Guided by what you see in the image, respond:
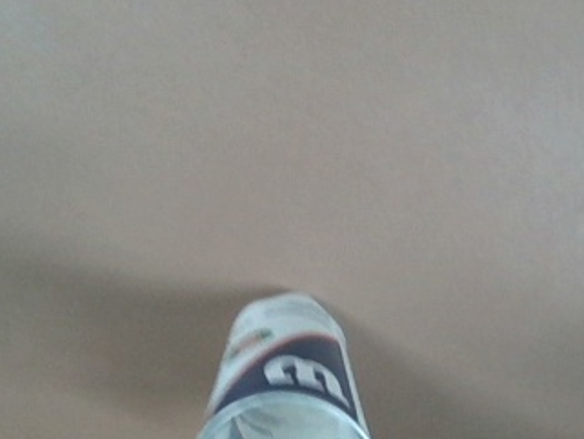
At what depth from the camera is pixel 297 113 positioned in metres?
0.451

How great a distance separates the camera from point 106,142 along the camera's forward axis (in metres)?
0.453

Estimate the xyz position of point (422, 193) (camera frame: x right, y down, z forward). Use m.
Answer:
(0.086, -0.016, 0.457)

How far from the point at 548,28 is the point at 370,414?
0.914ft

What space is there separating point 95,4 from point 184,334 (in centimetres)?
21.1

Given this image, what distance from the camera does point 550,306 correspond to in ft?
1.521

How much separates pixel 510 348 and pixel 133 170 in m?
0.274

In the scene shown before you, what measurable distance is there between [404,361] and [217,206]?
0.161m

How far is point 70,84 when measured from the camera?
44.9cm

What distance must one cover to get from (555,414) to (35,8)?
428mm

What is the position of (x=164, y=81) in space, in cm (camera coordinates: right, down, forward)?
(-7.8, -8.5, 44.9)

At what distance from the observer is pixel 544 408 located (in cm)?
47.0

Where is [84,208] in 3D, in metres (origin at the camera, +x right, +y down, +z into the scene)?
(-0.130, -0.006, 0.457)

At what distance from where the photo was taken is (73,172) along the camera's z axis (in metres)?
0.455

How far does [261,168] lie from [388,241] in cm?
9.5

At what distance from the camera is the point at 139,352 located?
1.526ft

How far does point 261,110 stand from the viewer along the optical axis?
1.480 ft

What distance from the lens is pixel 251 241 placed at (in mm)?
459
